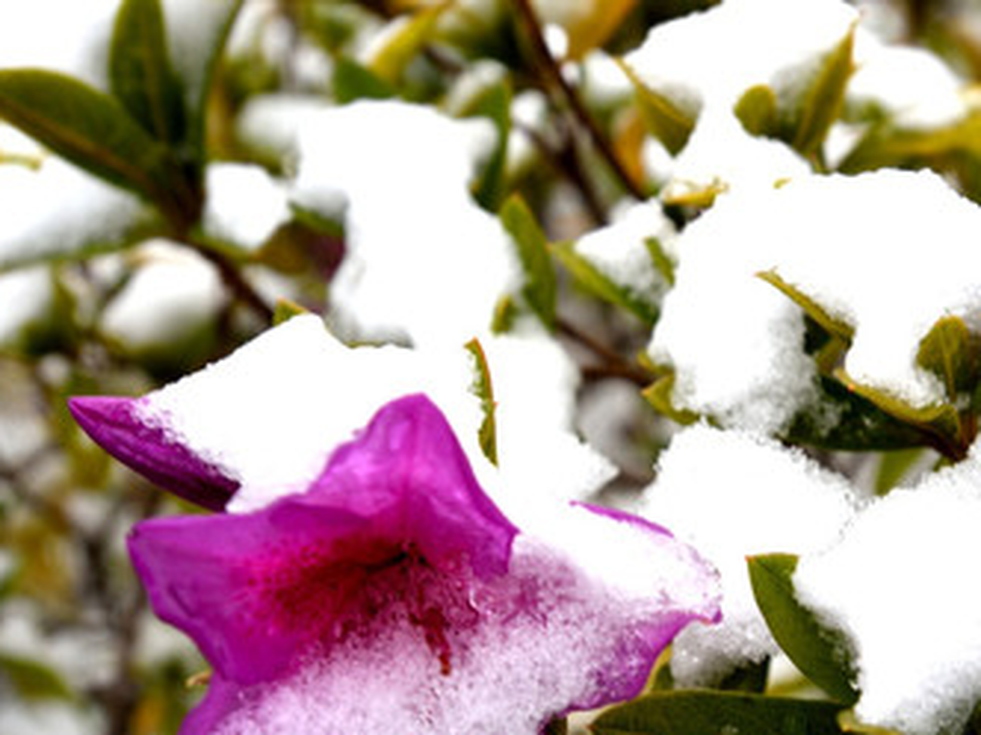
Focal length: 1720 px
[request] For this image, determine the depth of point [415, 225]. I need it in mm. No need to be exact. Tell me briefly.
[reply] I'd say 196 mm.
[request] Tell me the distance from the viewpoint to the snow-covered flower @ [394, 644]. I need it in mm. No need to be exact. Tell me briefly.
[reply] It's about 152 mm away.
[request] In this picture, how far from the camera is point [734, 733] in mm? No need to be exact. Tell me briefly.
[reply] Depth: 154 mm.
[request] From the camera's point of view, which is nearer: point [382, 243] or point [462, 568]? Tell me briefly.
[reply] Point [462, 568] is the nearer one.
